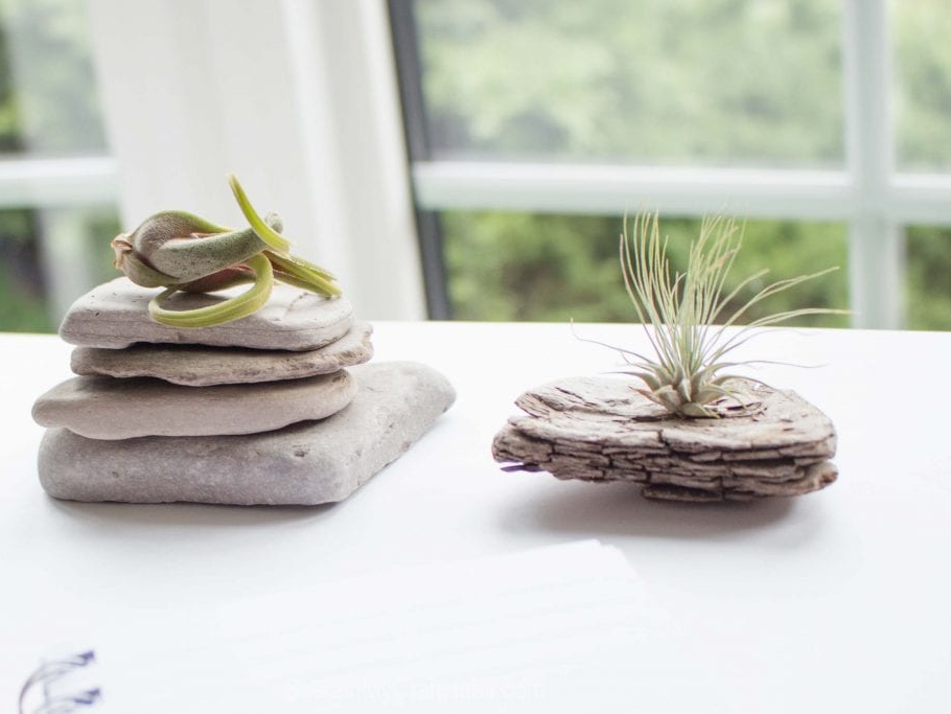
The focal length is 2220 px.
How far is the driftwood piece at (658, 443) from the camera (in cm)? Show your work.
Endpoints: (492, 439), (837, 443)
Physical span ≈ 11.8 cm
Apparent span = √((837 - 492)² + (443 - 439)²) = 345 px
Distance from the camera = focal length × physical span / apparent span = 2220 × 11.8 / 345 = 75.9 cm
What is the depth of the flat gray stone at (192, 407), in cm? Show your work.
Endpoints: (31, 409), (347, 405)
Physical span ≈ 11.3 cm
Apparent span = √((347 - 31)² + (409 - 405)²) = 316 px
Distance from the camera = focal length × physical span / apparent span = 2220 × 11.3 / 316 = 79.4 cm
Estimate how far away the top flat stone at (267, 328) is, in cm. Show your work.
Endpoints: (64, 314), (354, 316)
Physical span ≈ 10.4 cm
Apparent span = √((354 - 64)² + (316 - 314)²) = 290 px
Distance from the camera = focal length × physical span / apparent span = 2220 × 10.4 / 290 = 79.6 cm
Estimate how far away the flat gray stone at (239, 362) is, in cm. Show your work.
Endpoints: (75, 373), (372, 348)
Physical span ≈ 10.7 cm
Apparent span = √((372 - 75)² + (373 - 348)²) = 298 px
Distance from the camera = focal length × physical span / apparent span = 2220 × 10.7 / 298 = 79.7 cm
